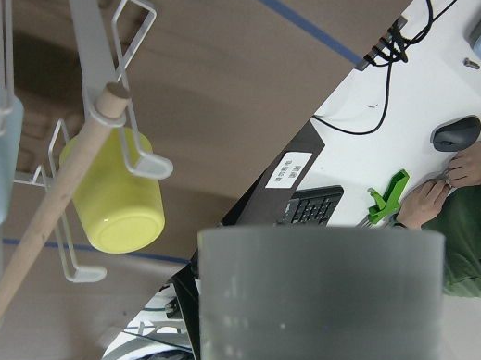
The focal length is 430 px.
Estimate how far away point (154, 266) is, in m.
0.668
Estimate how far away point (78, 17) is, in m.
0.269
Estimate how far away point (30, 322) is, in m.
0.660
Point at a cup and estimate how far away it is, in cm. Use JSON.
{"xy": [320, 317], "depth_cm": 8.1}
